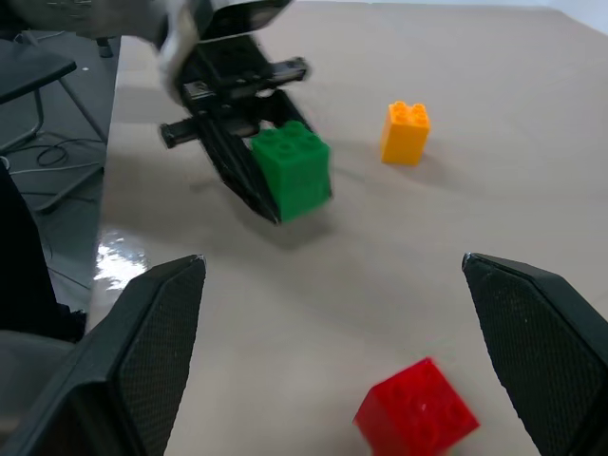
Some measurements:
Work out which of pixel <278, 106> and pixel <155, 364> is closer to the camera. Pixel <155, 364>
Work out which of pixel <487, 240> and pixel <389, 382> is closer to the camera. Pixel <389, 382>
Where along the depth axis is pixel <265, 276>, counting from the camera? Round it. Approximately 21 cm
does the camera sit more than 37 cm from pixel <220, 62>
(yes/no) No
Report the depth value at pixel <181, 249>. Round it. Approximately 22 cm
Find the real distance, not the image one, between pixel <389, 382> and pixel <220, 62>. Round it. Approximately 19 cm
